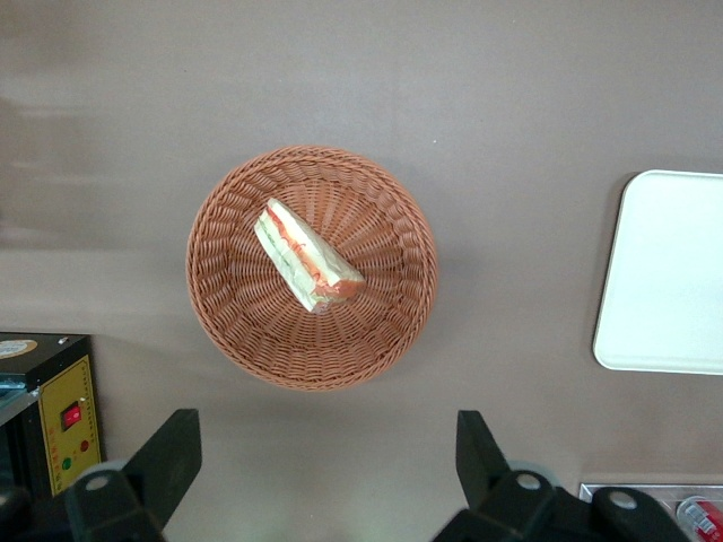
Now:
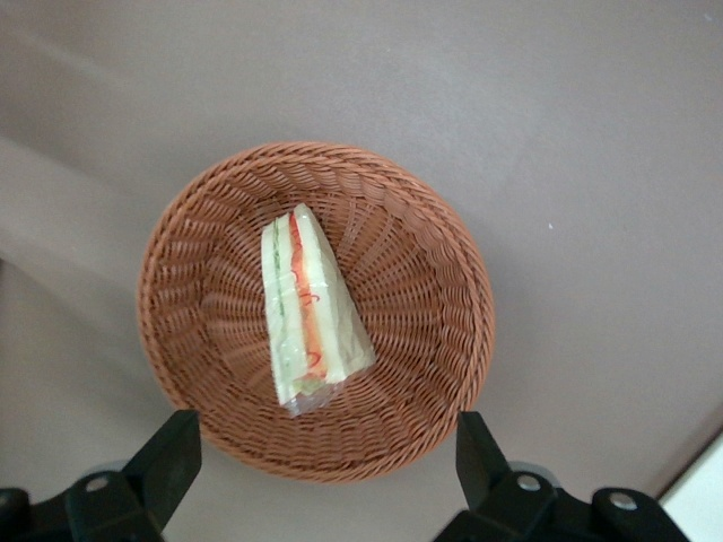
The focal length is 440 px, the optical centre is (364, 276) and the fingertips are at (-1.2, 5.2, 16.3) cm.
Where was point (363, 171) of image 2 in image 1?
[297, 158]
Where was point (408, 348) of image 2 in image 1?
[383, 263]
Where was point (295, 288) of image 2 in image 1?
[288, 246]
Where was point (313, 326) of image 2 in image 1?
[308, 259]
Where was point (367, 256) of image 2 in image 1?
[328, 213]
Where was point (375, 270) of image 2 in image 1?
[336, 220]
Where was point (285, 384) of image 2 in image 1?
[306, 298]
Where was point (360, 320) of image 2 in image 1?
[342, 257]
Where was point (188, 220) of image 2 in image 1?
[204, 242]
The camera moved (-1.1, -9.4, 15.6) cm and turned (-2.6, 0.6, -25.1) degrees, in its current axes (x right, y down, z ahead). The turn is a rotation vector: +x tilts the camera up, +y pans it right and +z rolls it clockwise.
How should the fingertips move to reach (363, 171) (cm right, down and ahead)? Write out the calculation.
Same point in image 1: (297, 158)
Lens distortion: small
With the camera's turn undone = (297, 158) rotated by (2.6, -0.6, 25.1) degrees = (353, 118)
Parallax in y = 118 - 171 = -53 px
Pixels from centre = 118 - 276 = -158 px
Depth = (focal length × move down - pixels from centre × move ahead) / parallax = (440 × (-9.4) - (-158) × 15.6) / (-53) = (-4136 - (-2464.8)) / (-53) = -1671.2 / (-53) = 31.5 cm
Right of the camera = (x - centre x) × depth / focal length = (363 - 364) × 31.5 / 440 = -0.1 cm
Down from the camera = (y - centre y) × depth / focal length = (171 - 276) × 31.5 / 440 = -7.5 cm
From the fingertips = (right, down, depth) - fingertips = (-0.1, -7.5, 31.5) - (-1.2, 5.2, 16.3) = (1.1, -12.7, 15.2) cm
Would the fingertips close on that exact spot? no
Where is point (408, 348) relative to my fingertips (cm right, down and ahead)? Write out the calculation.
Same point in image 1: (383, 263)
Lens distortion: small
With the camera's turn undone = (383, 263) rotated by (2.6, -0.6, 25.1) degrees = (387, 252)
Parallax in y = 252 - 348 = -96 px
Pixels from centre = 252 - 276 = -24 px
Depth = (focal length × move down - pixels from centre × move ahead) / parallax = (440 × (-9.4) - (-24) × 15.6) / (-96) = (-4136 - (-374.4)) / (-96) = -3761.6 / (-96) = 39.2 cm
Right of the camera = (x - centre x) × depth / focal length = (408 - 364) × 39.2 / 440 = 3.9 cm
Down from the camera = (y - centre y) × depth / focal length = (348 - 276) × 39.2 / 440 = 6.4 cm
From the fingertips = (right, down, depth) - fingertips = (3.9, 6.4, 39.2) - (-1.2, 5.2, 16.3) = (5.1, 1.2, 22.9) cm
Would the fingertips close on that exact spot? no
